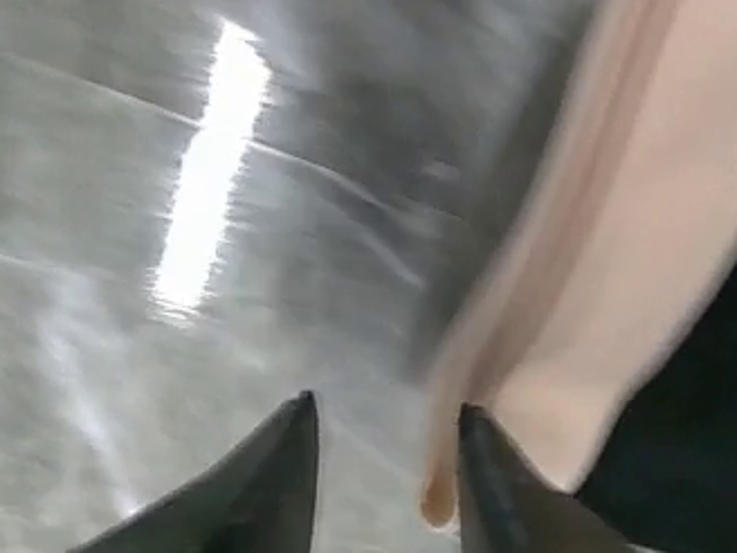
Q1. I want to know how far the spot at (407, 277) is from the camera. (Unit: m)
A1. 0.160 m.

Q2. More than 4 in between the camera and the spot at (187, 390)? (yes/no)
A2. Yes.

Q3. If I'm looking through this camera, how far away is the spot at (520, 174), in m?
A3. 0.151 m.

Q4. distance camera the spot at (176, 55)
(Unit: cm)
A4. 14.5 cm.

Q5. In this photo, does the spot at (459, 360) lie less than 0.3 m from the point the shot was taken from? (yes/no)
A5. Yes.

